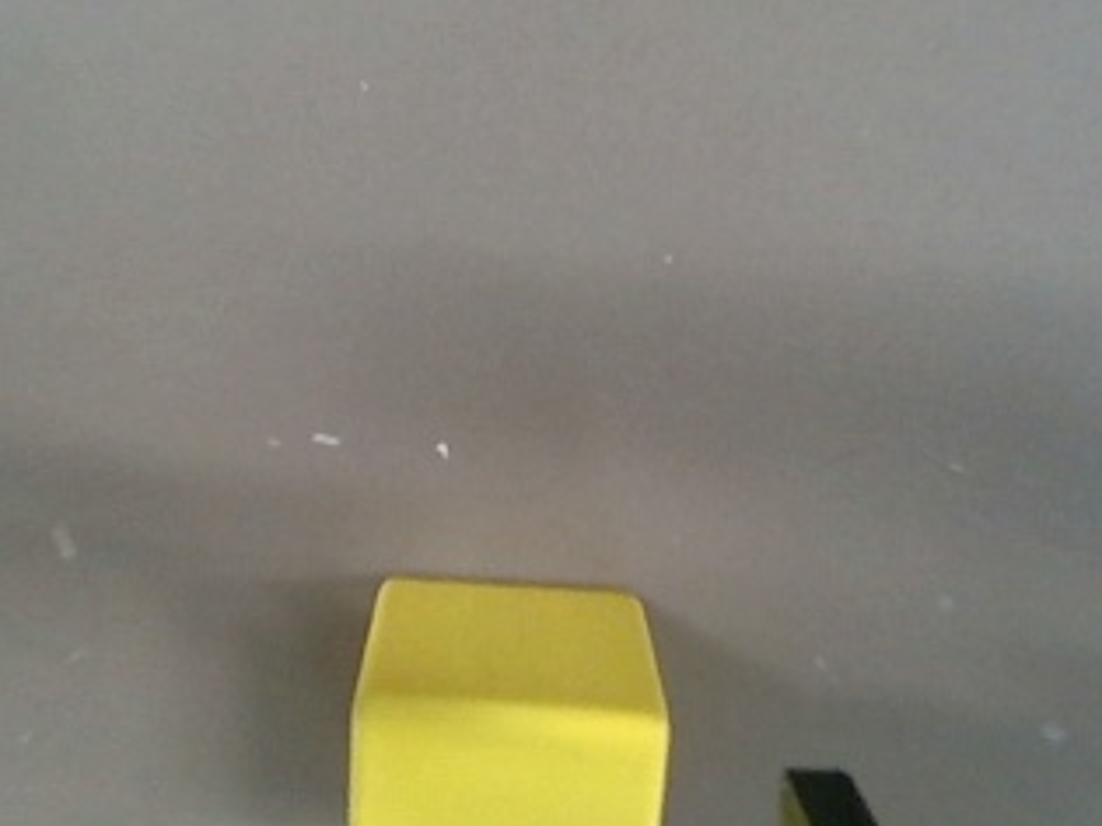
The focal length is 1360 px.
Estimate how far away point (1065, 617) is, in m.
0.254
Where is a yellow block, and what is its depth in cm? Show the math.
Location: (509, 782)
Edge pixels: (350, 776), (665, 794)
Apparent size = sqrt((665 - 350)^2 + (794 - 776)^2) = 316 px
True size ≈ 4.9 cm
Depth = focal length * true size / apparent size = 1360 * 4.9 / 316 = 21.1 cm
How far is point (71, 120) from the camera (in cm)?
23.7
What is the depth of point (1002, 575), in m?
0.252
